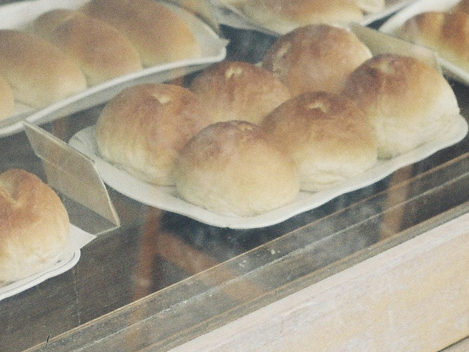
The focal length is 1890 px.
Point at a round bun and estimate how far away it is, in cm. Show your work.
Pixel: (402, 101)
Edge pixels: (354, 71), (443, 129)
Apparent size = √((443 - 354)² + (129 - 71)²) = 106 px
True size ≈ 8.8 cm
Depth = focal length × true size / apparent size = 1890 × 8.8 / 106 = 156.9 cm
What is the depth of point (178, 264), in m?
1.420
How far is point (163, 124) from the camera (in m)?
1.514
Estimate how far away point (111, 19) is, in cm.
161.4
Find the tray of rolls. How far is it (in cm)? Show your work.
Pixel: (279, 129)
Edge pixels: (97, 163), (452, 94)
Apparent size = √((452 - 97)² + (163 - 94)²) = 362 px
True size ≈ 29.3 cm
Depth = focal length × true size / apparent size = 1890 × 29.3 / 362 = 153.0 cm
